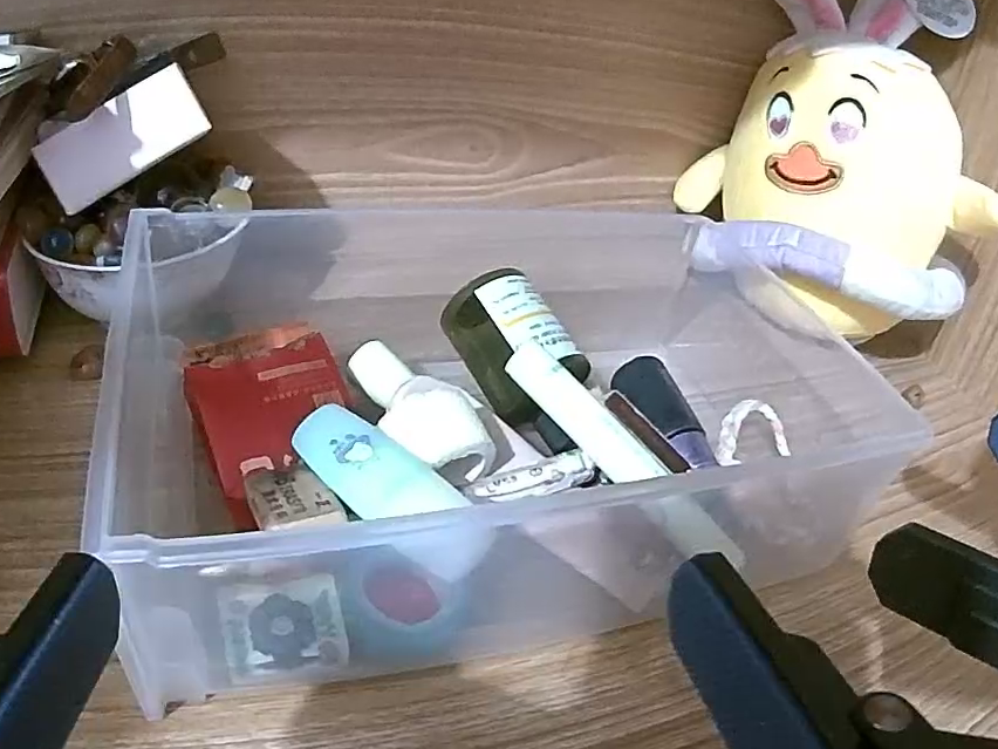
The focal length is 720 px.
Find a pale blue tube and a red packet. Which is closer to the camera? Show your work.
Pale blue tube: pixel (373, 467), depth ≈ 21.3 cm
Red packet: pixel (261, 396), depth ≈ 25.3 cm
Depths: 21.3 < 25.3
Closer to the camera: pale blue tube
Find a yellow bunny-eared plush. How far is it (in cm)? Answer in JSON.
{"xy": [835, 181], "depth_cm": 31.6}
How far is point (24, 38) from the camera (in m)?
0.262
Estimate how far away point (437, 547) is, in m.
0.157
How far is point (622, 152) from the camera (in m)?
0.423
